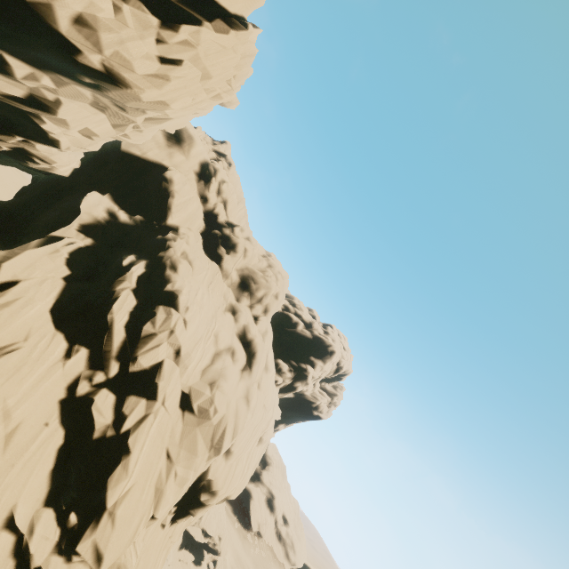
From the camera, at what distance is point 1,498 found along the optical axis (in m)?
11.2

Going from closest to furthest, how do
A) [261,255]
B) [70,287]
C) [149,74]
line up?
[149,74] → [70,287] → [261,255]

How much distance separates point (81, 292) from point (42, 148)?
9.79 m

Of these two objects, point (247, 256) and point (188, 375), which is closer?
point (188, 375)

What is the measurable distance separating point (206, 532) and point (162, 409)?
56658mm

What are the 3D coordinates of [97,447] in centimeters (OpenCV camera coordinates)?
(-958, 835, 1456)

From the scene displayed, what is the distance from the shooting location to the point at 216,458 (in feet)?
68.0

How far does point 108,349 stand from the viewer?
1669 cm

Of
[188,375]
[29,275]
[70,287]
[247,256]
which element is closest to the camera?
[29,275]

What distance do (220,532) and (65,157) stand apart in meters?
72.2

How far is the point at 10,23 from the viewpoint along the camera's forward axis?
34.1ft

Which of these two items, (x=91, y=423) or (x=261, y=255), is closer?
(x=91, y=423)

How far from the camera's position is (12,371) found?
42.6 feet

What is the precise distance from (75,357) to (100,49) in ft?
47.6

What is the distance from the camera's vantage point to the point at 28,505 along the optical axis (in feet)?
38.7

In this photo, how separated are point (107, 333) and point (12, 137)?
42.6 ft

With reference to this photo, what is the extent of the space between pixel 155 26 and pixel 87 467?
20.1 m

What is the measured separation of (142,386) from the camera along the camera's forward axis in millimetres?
17328

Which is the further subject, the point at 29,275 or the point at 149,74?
the point at 29,275

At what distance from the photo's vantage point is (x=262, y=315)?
31.7m

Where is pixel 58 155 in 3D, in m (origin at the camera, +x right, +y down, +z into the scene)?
(-15.40, -8.80, 19.36)

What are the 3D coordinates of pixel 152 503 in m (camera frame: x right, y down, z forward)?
(-6.95, 11.54, 14.98)

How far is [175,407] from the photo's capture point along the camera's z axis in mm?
18297
